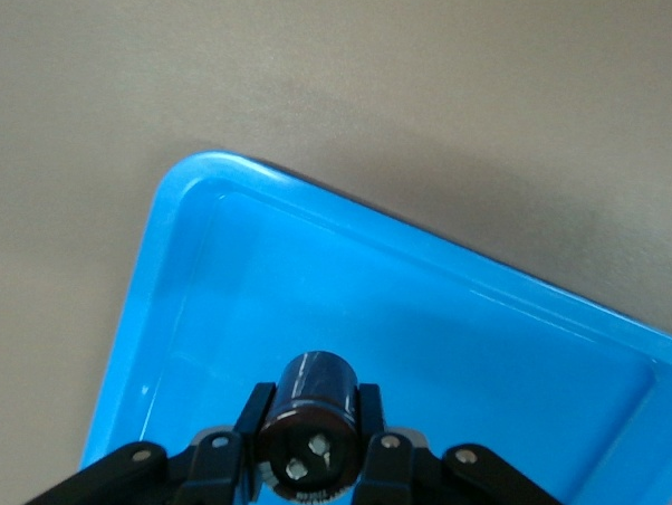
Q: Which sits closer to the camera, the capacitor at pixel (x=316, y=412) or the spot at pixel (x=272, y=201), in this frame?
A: capacitor at pixel (x=316, y=412)
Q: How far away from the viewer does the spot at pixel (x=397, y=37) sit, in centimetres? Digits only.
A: 22.8
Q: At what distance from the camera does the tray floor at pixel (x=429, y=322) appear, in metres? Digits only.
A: 0.261
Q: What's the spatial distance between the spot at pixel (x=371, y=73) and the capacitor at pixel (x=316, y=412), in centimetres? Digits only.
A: 17.9
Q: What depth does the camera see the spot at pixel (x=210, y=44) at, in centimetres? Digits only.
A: 23.6
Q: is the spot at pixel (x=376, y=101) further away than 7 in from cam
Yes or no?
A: Yes.
